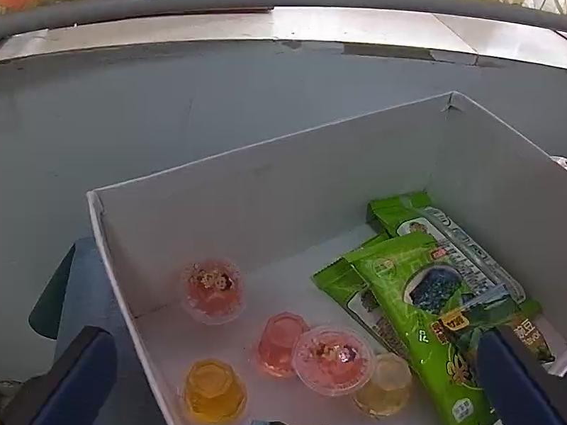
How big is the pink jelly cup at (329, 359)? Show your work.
True size ≈ 4.8 cm
Endpoints: (297, 342), (368, 381)
Size in the image = √((368 − 297)² + (381 − 342)²) = 81 px
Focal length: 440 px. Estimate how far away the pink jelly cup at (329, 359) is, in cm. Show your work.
Depth = focal length × true size / size in the image = 440 × 4.8 / 81 = 26.1 cm
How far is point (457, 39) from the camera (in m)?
0.421
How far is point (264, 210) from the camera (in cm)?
29.3
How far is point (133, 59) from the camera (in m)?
0.348
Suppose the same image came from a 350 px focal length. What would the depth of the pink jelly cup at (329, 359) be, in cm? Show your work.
Depth = focal length × true size / size in the image = 350 × 4.8 / 81 = 20.7 cm
